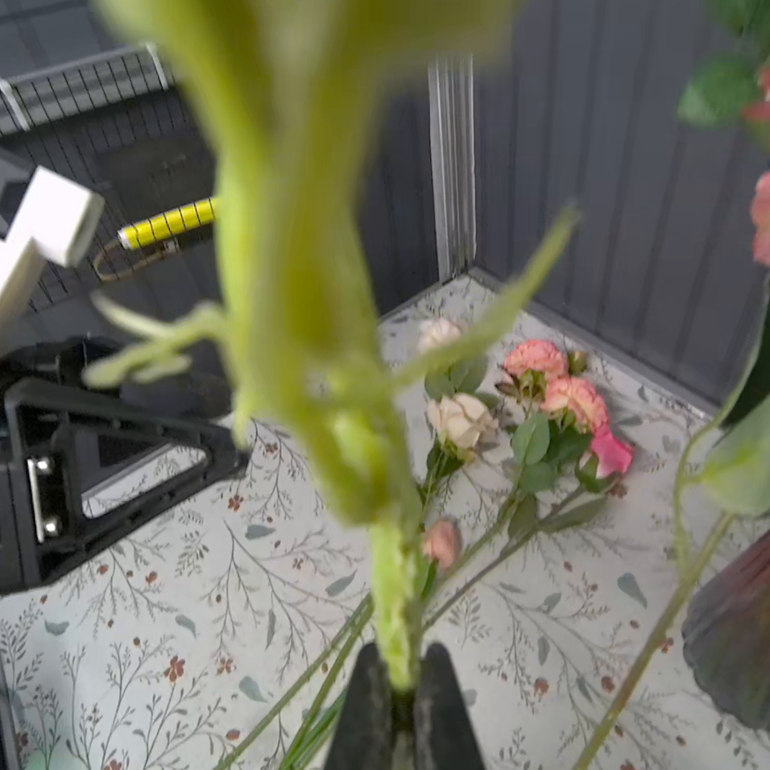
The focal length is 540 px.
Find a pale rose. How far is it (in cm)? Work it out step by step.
Position in the image: (572, 393)
Edges: (548, 386), (608, 416)
Span in pixels = √((608 - 548)² + (416 - 386)²) = 67 px
Physical span ≈ 7.0 cm
Depth = focal length × physical span / span in pixels = 540 × 7.0 / 67 = 56.4 cm
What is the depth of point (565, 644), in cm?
47.1
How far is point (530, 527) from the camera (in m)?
0.549
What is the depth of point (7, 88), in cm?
46.0
